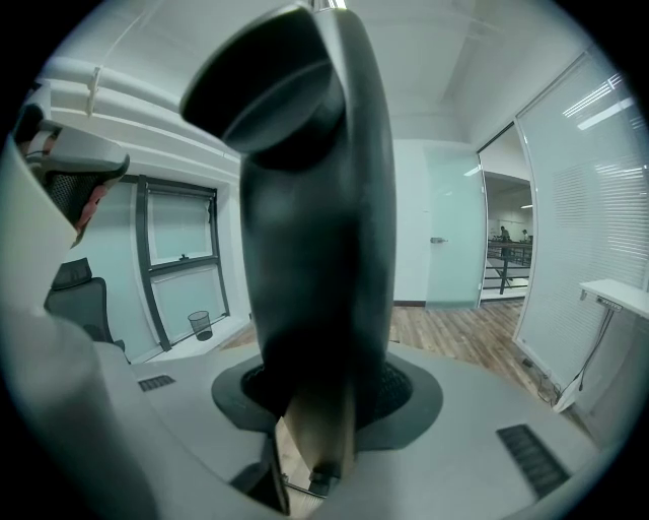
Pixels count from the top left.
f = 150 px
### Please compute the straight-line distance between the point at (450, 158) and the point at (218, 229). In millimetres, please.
3402mm

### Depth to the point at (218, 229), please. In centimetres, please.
172.9cm

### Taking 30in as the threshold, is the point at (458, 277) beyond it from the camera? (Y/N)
Y

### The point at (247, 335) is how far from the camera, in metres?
1.637m

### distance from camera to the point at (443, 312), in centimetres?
188.0cm

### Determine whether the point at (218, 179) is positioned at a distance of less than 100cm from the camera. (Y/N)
N

